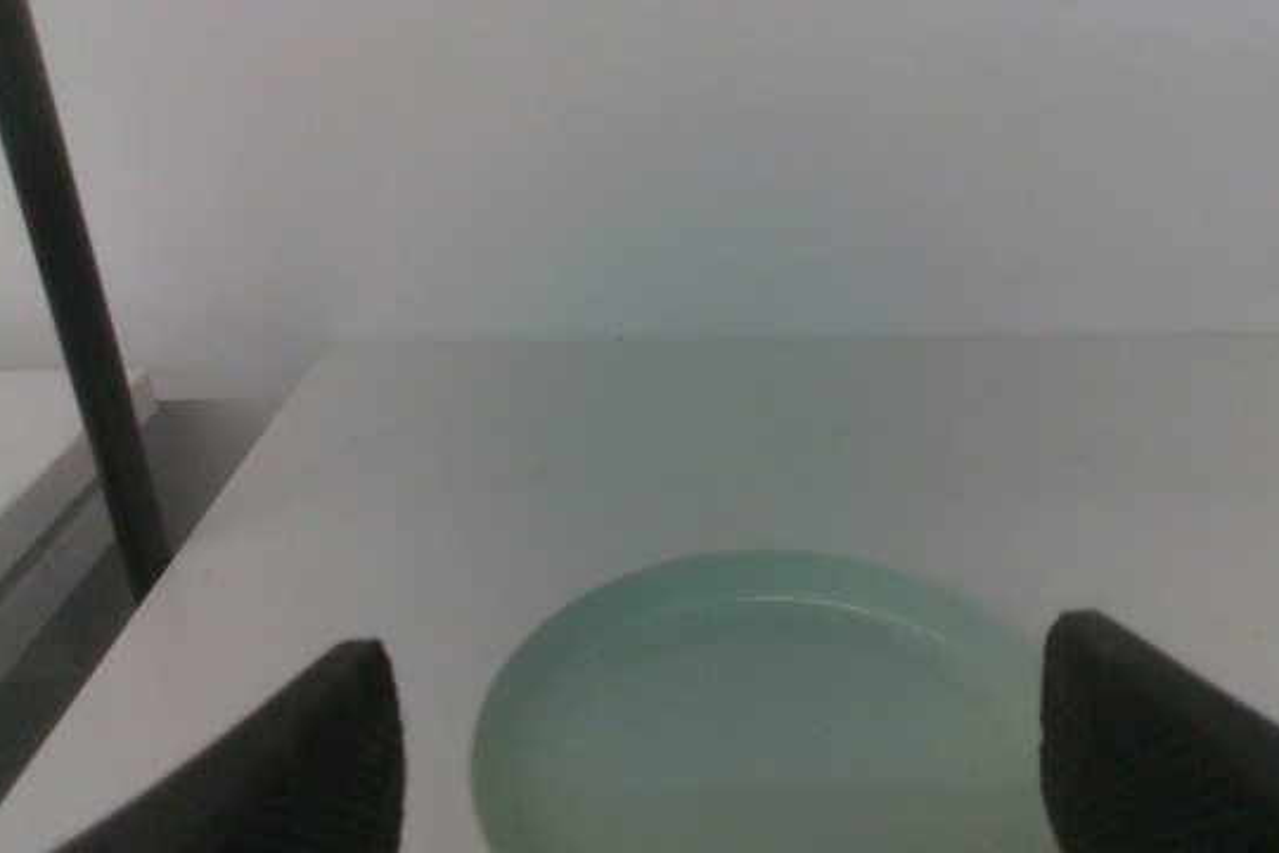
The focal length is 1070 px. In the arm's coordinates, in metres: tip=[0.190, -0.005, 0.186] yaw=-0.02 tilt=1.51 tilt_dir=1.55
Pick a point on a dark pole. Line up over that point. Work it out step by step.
Dark pole: at (65, 226)
Going straight down, the gripper lands: below the picture
Error right in the picture ≈ -0.227 m
Error up in the picture ≈ 0.281 m
Picture right, in the arm's axes = (cos(yaw), sin(yaw)) = (cos(-0.02), sin(-0.02)) = (1.000, -0.020)
Picture up, in the arm's axes = (-sin(yaw), cos(yaw)) = (0.020, 1.000)
Move = error right * picture right + error up * picture up = -0.227 * (1.000, -0.020) + 0.281 * (0.020, 1.000) = (-0.221, 0.286) m
Goal = tip + move = (0.190, -0.005) + (-0.221, 0.286) = (-0.031, 0.281) m
Length of the move = sqrt((-0.221)^2 + 0.286^2) = 0.361 m
Lined up before the move (within 0.02 m)? 0.361 >= 0.02, so no
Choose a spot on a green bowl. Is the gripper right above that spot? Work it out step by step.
Green bowl: at (770, 700)
Going straight down, the gripper lands: below the picture
Error right in the picture ≈ 0.022 m
Error up in the picture ≈ 0.194 m
Picture right, in the arm's axes = (cos(yaw), sin(yaw)) = (cos(-0.02), sin(-0.02)) = (1.000, -0.020)
Picture up, in the arm's axes = (-sin(yaw), cos(yaw)) = (0.020, 1.000)
Move = error right * picture right + error up * picture up = 0.022 * (1.000, -0.020) + 0.194 * (0.020, 1.000) = (0.026, 0.194) m
Goal = tip + move = (0.190, -0.005) + (0.026, 0.194) = (0.216, 0.189) m
Length of the move = sqrt(0.026^2 + 0.194^2) = 0.196 m
Lined up (within 0.02 m)? 0.196 >= 0.02, so no
